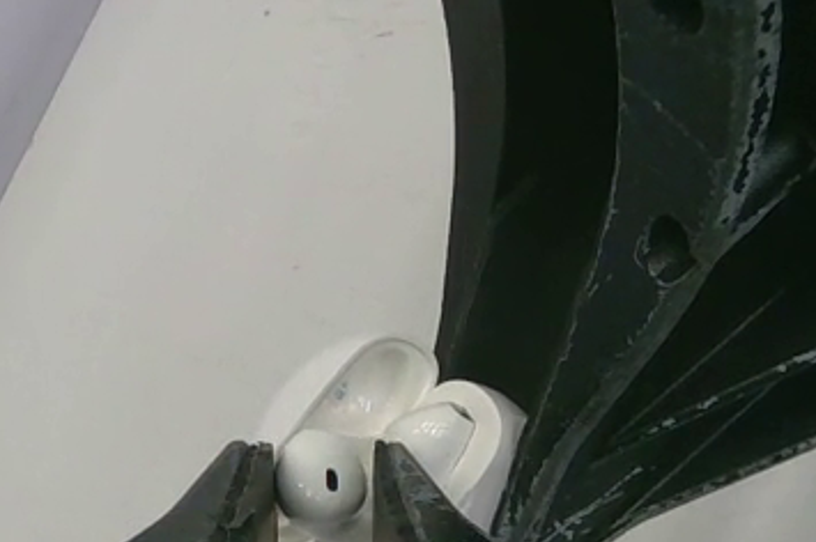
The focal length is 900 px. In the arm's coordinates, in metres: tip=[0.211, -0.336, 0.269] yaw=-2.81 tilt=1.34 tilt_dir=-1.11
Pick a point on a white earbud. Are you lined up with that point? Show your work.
White earbud: pixel (318, 469)
Where the gripper would land if it went straight down: (323, 462)
Error right in the image ~ 0.002 m
Error up in the image ~ -0.003 m
Image right, in the arm's axes = (cos(yaw), sin(yaw)) = (cos(-2.81), sin(-2.81)) = (-0.946, -0.326)
Image up, in the arm's axes = (-sin(yaw), cos(yaw)) = (0.326, -0.946)
Move = error right * image right + error up * image up = 0.002 * (-0.946, -0.326) + (-0.003) * (0.326, -0.946) = (-0.003, 0.002) m
Target = tip + move = (0.211, -0.336) + (-0.003, 0.002) = (0.208, -0.334) m
Length of the move = sqrt((-0.003)**2 + 0.002**2) = 0.004 m
Lined up (within 0.02 m)? 0.004 < 0.02, so yes
